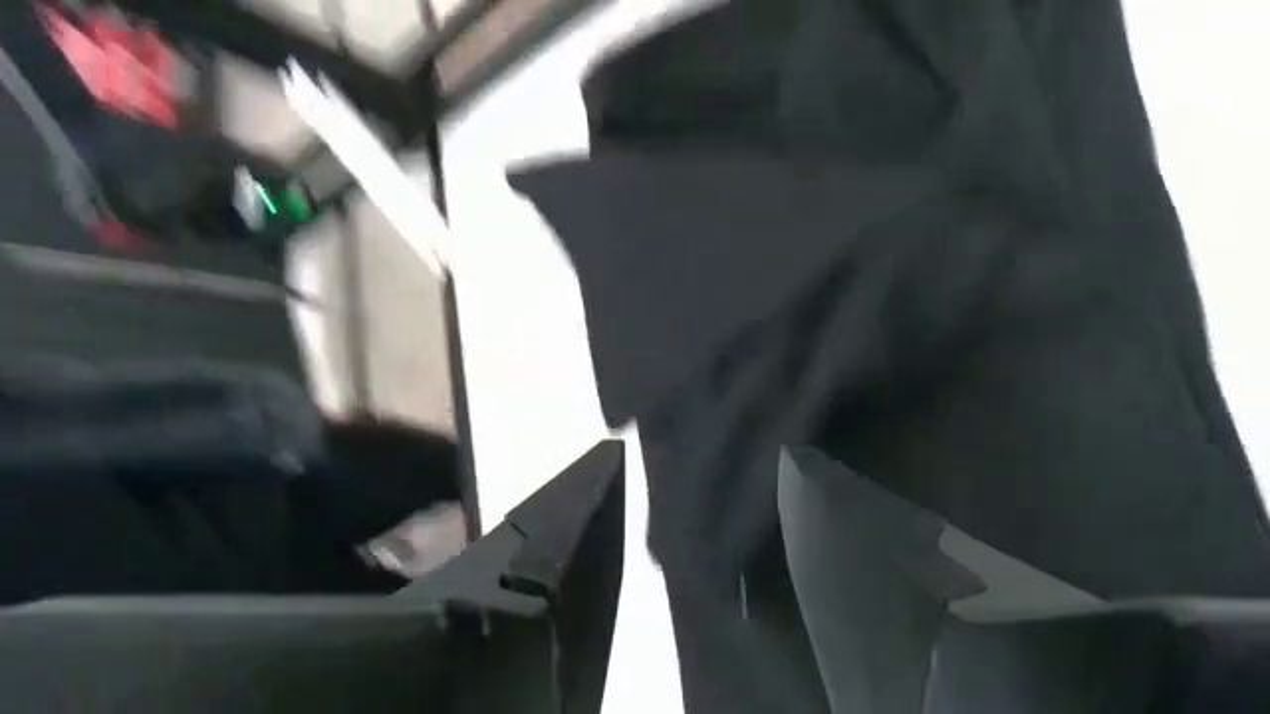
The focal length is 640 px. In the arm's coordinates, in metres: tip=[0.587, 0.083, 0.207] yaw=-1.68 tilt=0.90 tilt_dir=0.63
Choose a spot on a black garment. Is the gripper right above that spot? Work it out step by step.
Black garment: pixel (862, 217)
Going straight down, the gripper lands at: (969, 501)
Error right in the image ~ -0.023 m
Error up in the image ~ 0.117 m
Image right, in the arm's axes = (cos(yaw), sin(yaw)) = (cos(-1.68), sin(-1.68)) = (-0.109, -0.994)
Image up, in the arm's axes = (-sin(yaw), cos(yaw)) = (0.994, -0.109)
Move = error right * image right + error up * image up = -0.023 * (-0.109, -0.994) + 0.117 * (0.994, -0.109) = (0.119, 0.010) m
Goal = tip + move = (0.587, 0.083) + (0.119, 0.010) = (0.706, 0.093) m
Distance to move = sqrt(0.119**2 + 0.010**2) = 0.119 m
Lined up (within 0.02 m)? 0.119 >= 0.02, so no
